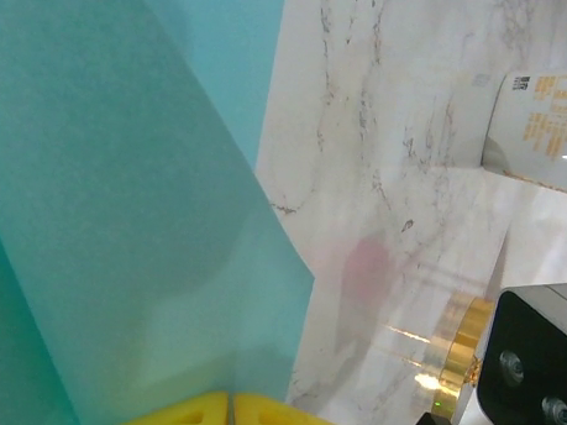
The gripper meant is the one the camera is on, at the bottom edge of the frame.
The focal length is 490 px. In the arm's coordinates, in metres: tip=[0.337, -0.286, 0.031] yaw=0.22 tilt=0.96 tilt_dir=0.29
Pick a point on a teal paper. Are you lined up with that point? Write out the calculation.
Teal paper: pixel (80, 220)
Where the gripper would land if it went straight down: (159, 379)
Error right in the picture: about -0.018 m
Error up in the picture: about 0.044 m
Picture right, in the arm's axes = (cos(yaw), sin(yaw)) = (cos(0.22), sin(0.22)) = (0.976, 0.218)
Picture up, in the arm's axes = (-sin(yaw), cos(yaw)) = (-0.218, 0.976)
Move = error right * picture right + error up * picture up = -0.018 * (0.976, 0.218) + 0.044 * (-0.218, 0.976) = (-0.027, 0.039) m
Target = tip + move = (0.337, -0.286) + (-0.027, 0.039) = (0.310, -0.247) m
Length of the move = sqrt((-0.027)^2 + 0.039^2) = 0.047 m
Lined up (within 0.02 m)? 0.047 >= 0.02, so no
